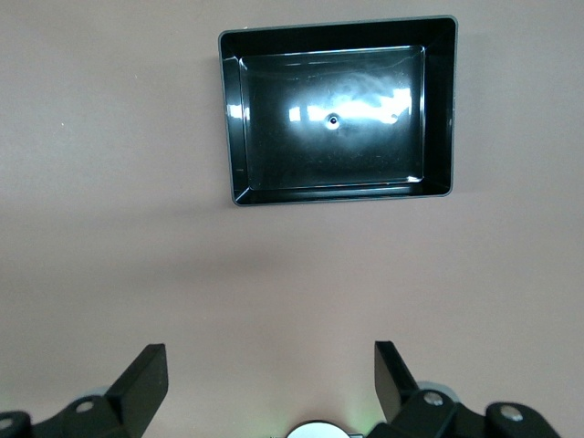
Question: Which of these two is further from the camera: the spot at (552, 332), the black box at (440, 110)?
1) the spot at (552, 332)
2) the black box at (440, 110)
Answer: 1

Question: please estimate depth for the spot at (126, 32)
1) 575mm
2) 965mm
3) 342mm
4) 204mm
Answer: 1

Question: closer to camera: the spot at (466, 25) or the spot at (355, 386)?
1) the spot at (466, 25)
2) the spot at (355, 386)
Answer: 1

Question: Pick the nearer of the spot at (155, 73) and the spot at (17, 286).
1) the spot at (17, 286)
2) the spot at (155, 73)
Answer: 2

